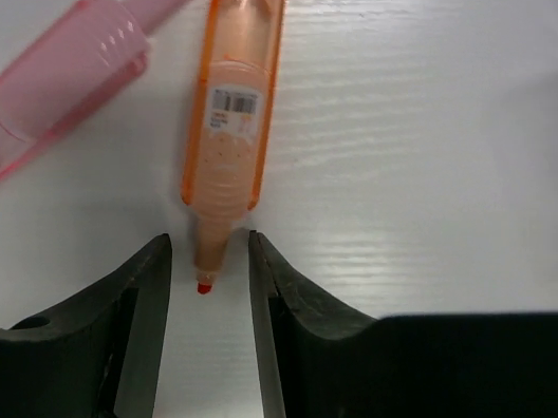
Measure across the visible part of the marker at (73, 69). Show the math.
Physical span ≈ 2.9 cm
Edges: (41, 35), (103, 101)
Span in the image = √((103 - 41)² + (101 - 35)²) = 91 px
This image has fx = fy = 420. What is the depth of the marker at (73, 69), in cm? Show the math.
Distance = focal length · physical span / span in the image = 420 · 2.9 / 91 = 13.4 cm
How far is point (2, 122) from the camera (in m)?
0.13
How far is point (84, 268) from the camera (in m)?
0.15
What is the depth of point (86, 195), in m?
0.15
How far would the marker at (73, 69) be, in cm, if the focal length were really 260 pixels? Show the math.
Distance = focal length · physical span / span in the image = 260 · 2.9 / 91 = 8.3 cm
